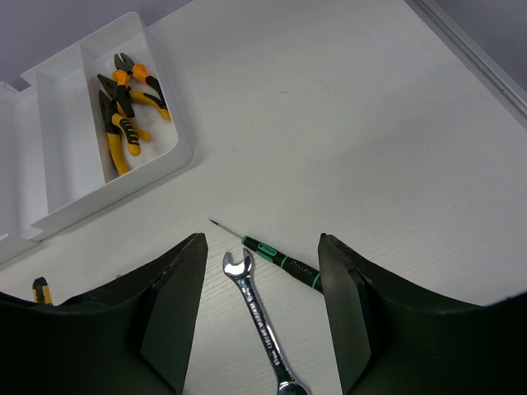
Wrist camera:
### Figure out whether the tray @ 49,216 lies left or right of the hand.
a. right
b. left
b. left

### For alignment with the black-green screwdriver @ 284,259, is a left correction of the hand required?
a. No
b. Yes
a. No

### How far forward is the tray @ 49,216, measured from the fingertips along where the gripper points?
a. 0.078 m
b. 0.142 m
b. 0.142 m

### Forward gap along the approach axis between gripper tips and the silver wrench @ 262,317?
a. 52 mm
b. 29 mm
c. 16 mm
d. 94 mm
b. 29 mm

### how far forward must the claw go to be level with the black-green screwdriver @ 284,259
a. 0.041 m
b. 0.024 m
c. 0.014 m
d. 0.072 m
d. 0.072 m

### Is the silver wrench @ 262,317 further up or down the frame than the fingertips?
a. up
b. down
b. down

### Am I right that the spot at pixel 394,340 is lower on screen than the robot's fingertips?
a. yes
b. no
a. yes

